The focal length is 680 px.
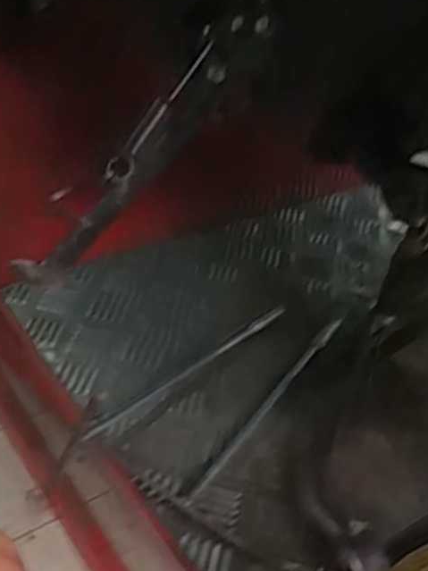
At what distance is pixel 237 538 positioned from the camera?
480 mm

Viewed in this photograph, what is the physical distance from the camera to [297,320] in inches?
26.88

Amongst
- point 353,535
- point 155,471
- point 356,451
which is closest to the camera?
point 353,535

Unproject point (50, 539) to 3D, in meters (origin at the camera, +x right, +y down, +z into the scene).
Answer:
(-0.236, 0.368, 0.935)

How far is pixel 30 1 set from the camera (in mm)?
1064

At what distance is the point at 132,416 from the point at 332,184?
0.469 metres

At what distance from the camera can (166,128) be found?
1.523ft

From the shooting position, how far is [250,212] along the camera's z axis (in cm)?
78.1

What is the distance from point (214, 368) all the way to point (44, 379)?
0.613m

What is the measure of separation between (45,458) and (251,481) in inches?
23.33

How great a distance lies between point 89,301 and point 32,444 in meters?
0.485

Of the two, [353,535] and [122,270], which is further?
[122,270]

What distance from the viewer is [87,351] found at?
0.606 metres

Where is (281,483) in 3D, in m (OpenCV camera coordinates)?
(0.053, 0.157, 0.528)

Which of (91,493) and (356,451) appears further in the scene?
(91,493)

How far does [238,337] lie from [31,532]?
0.516 meters

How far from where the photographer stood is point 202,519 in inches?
18.97

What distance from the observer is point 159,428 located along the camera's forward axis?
0.555m

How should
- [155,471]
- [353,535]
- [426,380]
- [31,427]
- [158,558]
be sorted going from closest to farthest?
[353,535] → [155,471] → [426,380] → [158,558] → [31,427]

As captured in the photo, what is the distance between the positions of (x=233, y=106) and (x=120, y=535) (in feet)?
2.326

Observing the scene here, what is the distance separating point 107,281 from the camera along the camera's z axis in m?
0.675

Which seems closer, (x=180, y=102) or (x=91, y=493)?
(x=180, y=102)

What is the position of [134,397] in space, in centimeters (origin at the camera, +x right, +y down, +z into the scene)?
(-6.6, 9.4, 55.6)
